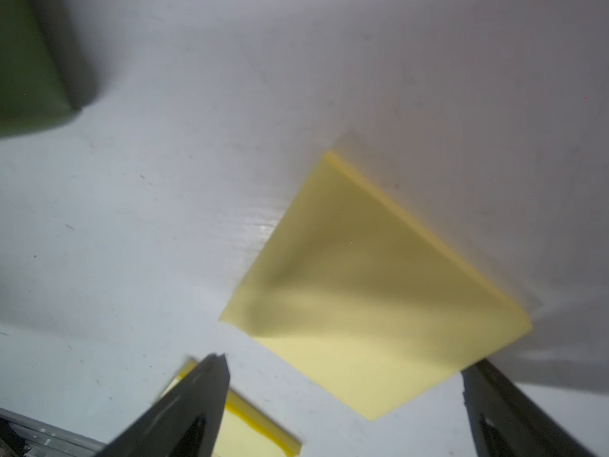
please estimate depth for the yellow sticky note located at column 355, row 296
Somewhere near 9.1 centimeters.
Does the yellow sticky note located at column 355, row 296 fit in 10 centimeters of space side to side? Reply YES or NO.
YES
